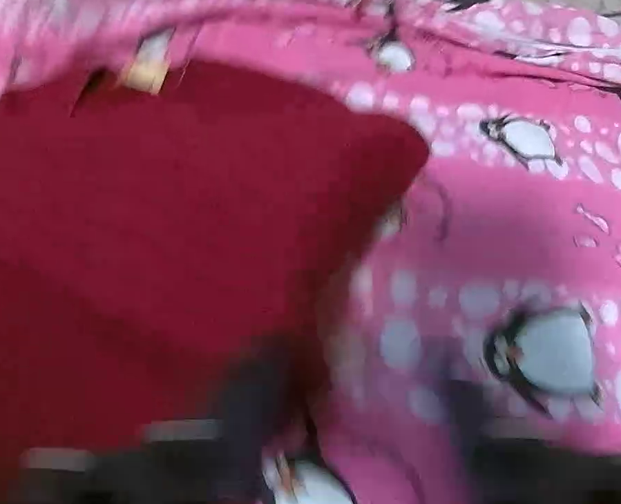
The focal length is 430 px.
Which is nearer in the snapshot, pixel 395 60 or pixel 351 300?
pixel 351 300

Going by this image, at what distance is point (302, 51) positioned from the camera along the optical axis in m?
0.265

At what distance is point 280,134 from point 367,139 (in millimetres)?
46

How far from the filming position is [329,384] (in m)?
0.161

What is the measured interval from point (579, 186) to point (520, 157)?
39 millimetres

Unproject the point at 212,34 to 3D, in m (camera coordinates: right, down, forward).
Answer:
(-0.076, -0.161, 0.283)

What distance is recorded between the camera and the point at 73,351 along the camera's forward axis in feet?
0.556

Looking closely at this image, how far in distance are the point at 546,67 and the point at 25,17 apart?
45.3 centimetres

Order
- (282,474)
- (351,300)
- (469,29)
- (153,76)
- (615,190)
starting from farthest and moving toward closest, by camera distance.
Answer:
(153,76) → (469,29) → (615,190) → (351,300) → (282,474)

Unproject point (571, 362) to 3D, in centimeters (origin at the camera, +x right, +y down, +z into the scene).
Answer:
(10.8, 4.7, 15.0)

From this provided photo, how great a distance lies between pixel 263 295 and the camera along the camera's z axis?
176mm

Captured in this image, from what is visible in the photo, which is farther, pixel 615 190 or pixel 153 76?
pixel 153 76

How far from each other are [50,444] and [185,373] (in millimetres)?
74

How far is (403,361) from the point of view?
0.537 feet

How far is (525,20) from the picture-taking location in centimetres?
22.4

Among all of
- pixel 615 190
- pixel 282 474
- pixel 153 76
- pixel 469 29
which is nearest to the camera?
pixel 282 474

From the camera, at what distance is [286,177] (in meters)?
0.204

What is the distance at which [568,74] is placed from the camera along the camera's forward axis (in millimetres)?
237

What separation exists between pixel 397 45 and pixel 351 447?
24.7 centimetres

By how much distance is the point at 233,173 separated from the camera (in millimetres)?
211

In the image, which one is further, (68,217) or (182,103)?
(182,103)

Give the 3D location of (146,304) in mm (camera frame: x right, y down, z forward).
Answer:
(-73, 24, 179)

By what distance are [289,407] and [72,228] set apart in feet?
0.500
